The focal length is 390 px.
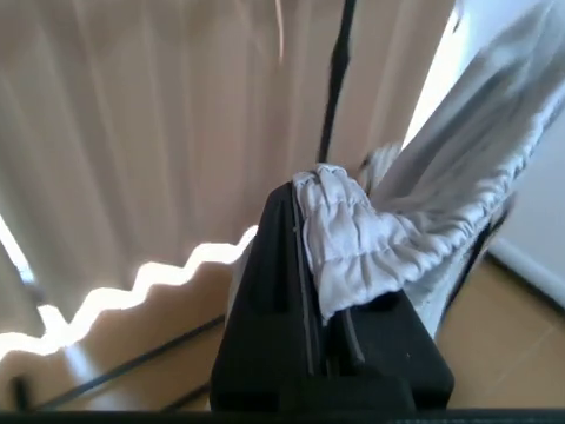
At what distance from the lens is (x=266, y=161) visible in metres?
1.141

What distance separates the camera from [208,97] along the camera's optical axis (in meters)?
0.904

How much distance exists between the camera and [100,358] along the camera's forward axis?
1.010 m

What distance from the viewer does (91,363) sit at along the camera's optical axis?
3.272 feet

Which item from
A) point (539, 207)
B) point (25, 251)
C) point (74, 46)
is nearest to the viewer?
point (74, 46)

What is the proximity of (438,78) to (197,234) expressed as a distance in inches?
38.96

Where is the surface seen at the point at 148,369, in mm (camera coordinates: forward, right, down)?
(996, -353, 412)

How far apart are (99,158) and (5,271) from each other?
0.328 meters

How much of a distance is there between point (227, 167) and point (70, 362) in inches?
26.12

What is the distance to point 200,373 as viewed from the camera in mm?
1005

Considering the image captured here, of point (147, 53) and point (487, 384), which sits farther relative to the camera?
point (487, 384)

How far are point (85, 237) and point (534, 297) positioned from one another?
1.444 m

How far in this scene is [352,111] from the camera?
4.051 feet

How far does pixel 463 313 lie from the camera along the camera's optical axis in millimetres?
1247

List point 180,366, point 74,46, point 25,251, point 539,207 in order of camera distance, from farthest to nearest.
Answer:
1. point 539,207
2. point 180,366
3. point 25,251
4. point 74,46

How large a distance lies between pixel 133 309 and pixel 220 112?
63.3 centimetres

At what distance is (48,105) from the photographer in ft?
2.314

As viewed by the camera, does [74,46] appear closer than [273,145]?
Yes

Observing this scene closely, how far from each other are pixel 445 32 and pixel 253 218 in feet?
2.887

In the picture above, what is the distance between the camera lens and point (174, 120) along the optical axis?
87.6 cm

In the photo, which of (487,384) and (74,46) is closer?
(74,46)

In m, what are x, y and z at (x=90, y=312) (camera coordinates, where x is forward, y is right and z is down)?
(1.065, -0.545, 0.283)

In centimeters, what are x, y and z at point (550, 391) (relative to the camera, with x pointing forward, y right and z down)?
(110.1, 76.6, 51.5)
